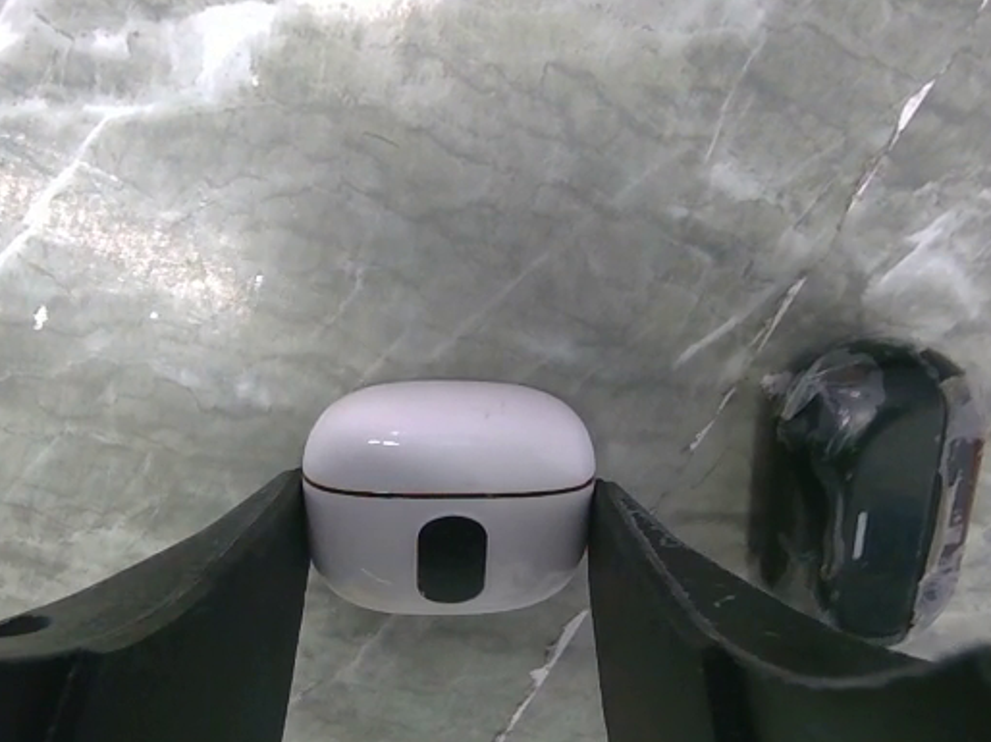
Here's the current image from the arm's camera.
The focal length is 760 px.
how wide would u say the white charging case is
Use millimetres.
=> 50 millimetres.
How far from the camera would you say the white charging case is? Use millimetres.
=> 127 millimetres.
